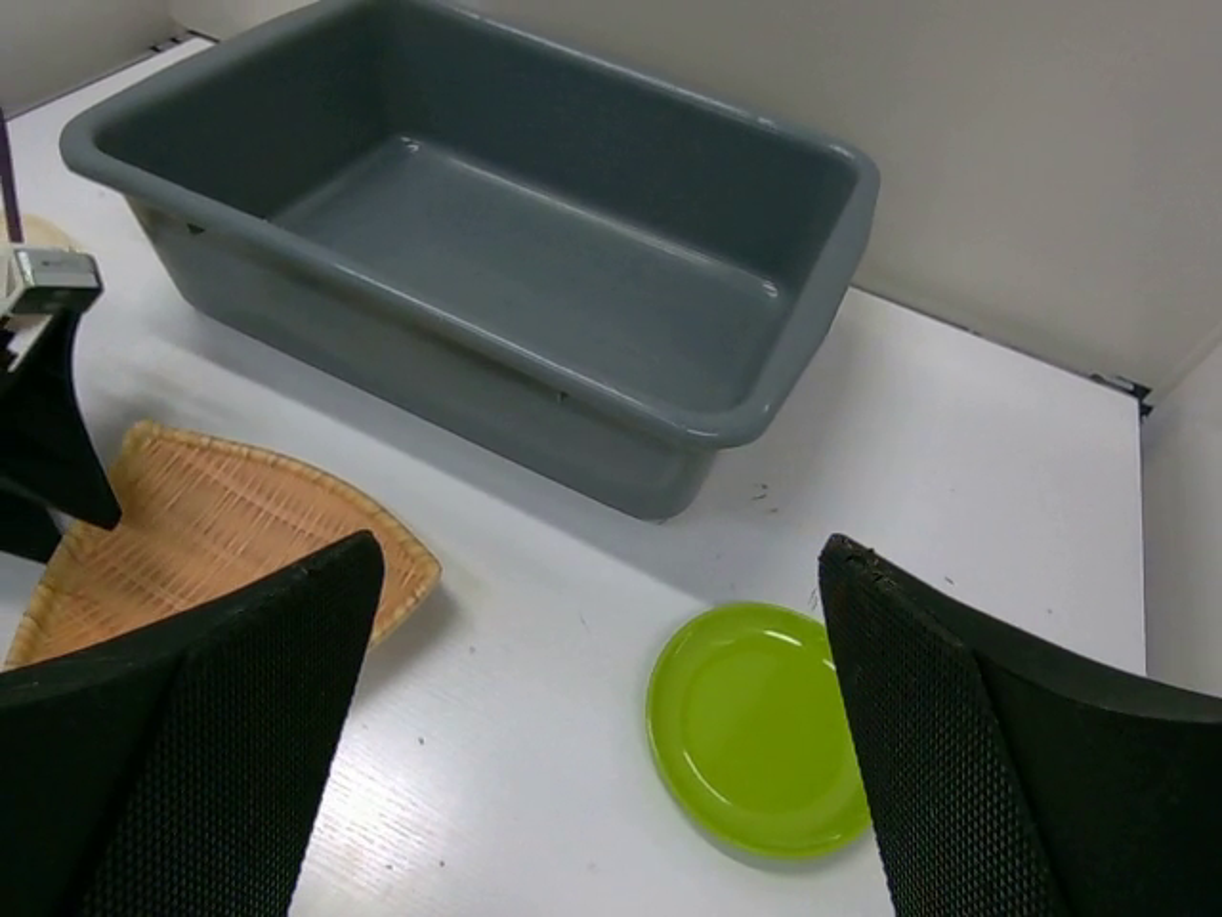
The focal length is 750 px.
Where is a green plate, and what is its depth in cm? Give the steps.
Pixel: (749, 726)
Endpoints: (719, 609), (778, 856)
Span in pixels = sqrt((778 - 719)^2 + (856 - 609)^2) = 254 px
Physical span ≈ 14.3 cm
Depth = focal length * physical span / span in pixels = 750 * 14.3 / 254 = 42.2 cm
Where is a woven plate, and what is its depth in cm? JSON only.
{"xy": [218, 511], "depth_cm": 47.3}
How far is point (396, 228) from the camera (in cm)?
69.4
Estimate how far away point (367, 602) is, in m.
0.14
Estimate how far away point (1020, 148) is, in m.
0.60
